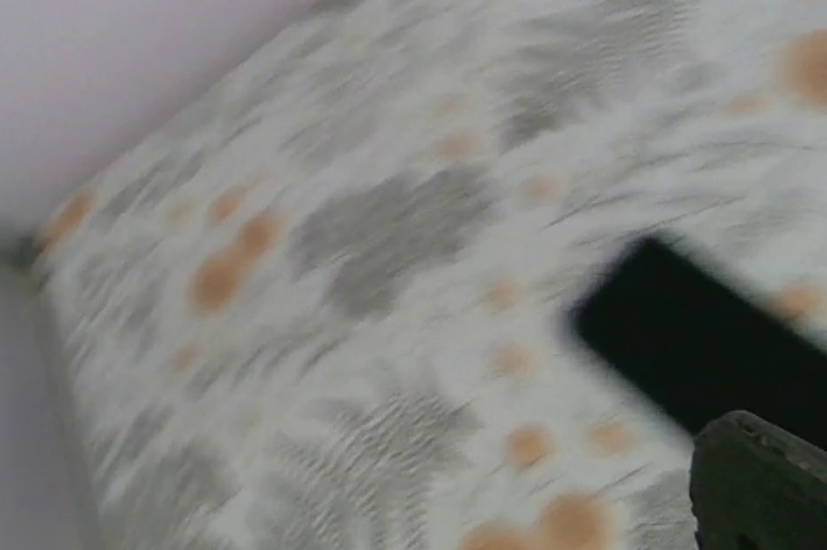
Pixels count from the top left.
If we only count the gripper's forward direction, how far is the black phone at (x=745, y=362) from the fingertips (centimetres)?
Roughly 19.9 centimetres.
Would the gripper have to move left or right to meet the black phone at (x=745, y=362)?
Right.
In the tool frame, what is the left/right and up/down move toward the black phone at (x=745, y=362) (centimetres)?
Right: 18.4 centimetres / down: 14.0 centimetres.
